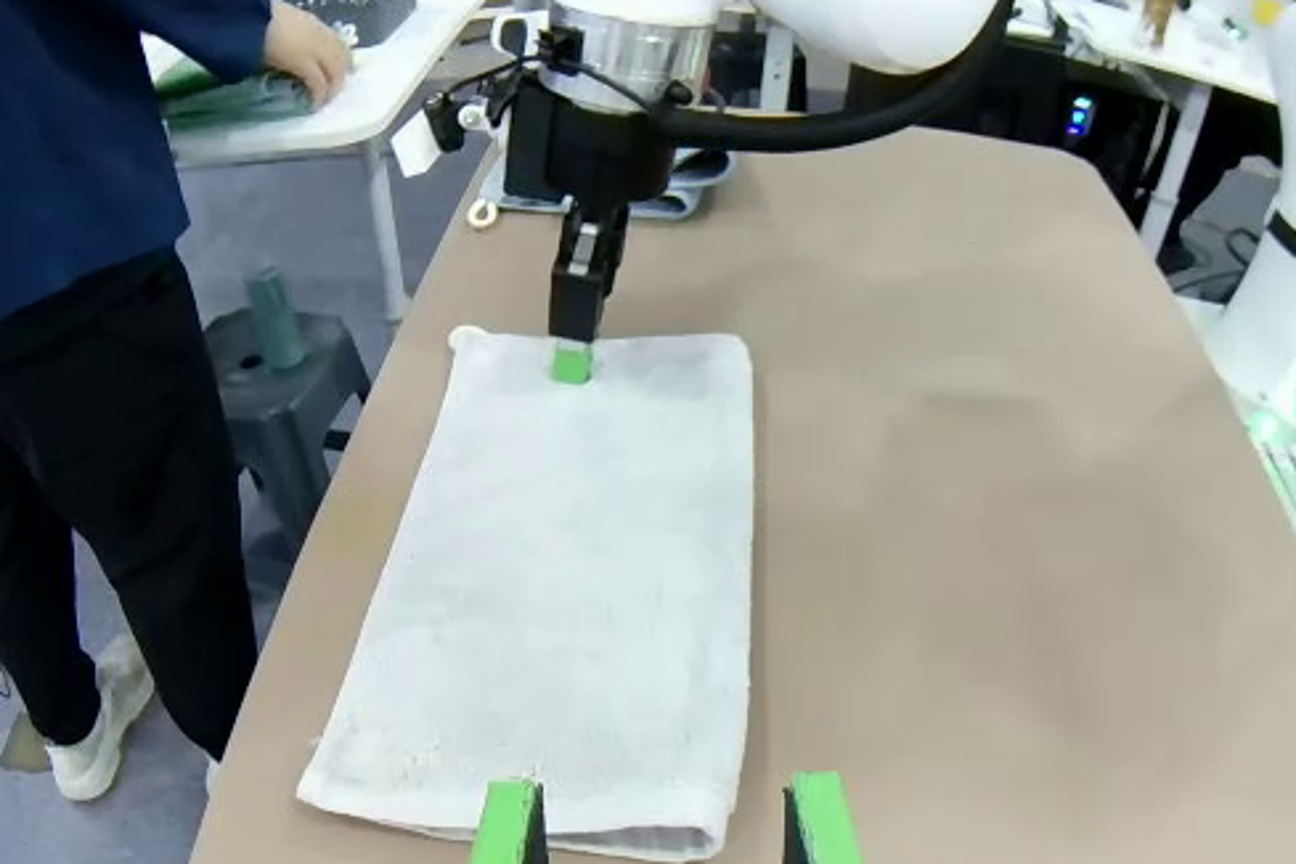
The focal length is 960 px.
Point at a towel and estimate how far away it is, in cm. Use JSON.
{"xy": [557, 613], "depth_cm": 47.1}
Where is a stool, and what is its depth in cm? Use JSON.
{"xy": [282, 414], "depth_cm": 126.9}
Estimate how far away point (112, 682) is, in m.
1.353
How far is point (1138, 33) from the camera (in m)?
1.633
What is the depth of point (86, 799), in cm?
128.0
